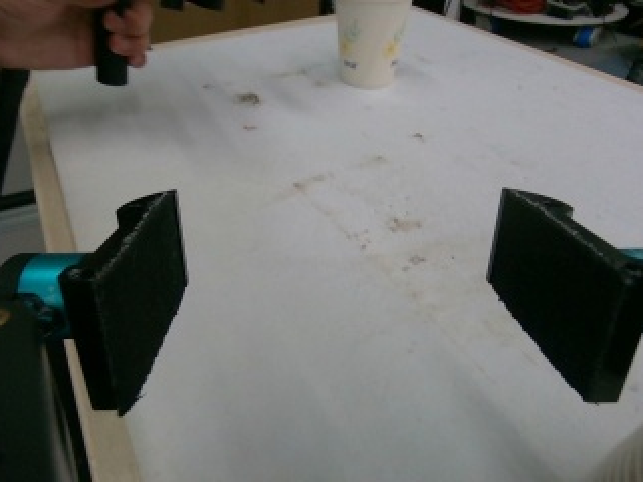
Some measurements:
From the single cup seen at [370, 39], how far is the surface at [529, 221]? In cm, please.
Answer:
33.5 cm.
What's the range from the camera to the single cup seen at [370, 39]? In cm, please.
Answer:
38.5 cm.
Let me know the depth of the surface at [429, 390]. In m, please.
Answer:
0.186 m.
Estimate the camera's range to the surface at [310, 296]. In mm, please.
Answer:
223 mm.
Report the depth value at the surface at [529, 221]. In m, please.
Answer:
0.098 m.
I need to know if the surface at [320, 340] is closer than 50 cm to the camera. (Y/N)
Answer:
Y.
